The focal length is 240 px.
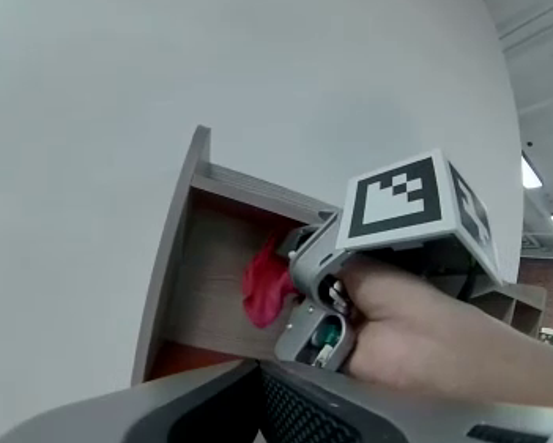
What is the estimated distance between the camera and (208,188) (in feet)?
0.679

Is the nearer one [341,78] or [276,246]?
[276,246]

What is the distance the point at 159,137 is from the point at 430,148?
1.789 ft

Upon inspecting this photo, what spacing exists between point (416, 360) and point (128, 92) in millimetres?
465

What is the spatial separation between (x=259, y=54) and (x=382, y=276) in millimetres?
426

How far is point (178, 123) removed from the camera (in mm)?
334

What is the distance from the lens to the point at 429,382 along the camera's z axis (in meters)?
0.094

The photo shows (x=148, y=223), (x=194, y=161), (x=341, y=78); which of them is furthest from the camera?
(x=341, y=78)

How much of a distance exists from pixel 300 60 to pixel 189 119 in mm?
237

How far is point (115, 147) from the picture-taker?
305 millimetres

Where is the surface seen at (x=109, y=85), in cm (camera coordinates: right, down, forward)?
(-26.3, -22.3, 30.7)

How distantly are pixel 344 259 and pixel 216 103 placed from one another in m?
0.333

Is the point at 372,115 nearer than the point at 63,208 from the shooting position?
No

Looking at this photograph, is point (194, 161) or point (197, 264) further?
point (197, 264)

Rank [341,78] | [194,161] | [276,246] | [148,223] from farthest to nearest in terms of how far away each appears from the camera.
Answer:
[341,78]
[148,223]
[276,246]
[194,161]

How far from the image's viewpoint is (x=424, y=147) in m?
0.475

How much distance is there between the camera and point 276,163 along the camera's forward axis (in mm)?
371

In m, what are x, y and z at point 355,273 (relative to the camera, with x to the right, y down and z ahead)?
(0.049, 0.032, 0.142)

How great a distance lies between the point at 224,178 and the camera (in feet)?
1.090

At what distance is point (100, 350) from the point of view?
0.890ft

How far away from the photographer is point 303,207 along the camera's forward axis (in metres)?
0.363

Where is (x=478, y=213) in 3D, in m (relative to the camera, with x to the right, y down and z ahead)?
(0.123, -0.007, 0.121)

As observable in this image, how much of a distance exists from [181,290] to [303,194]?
23.3cm
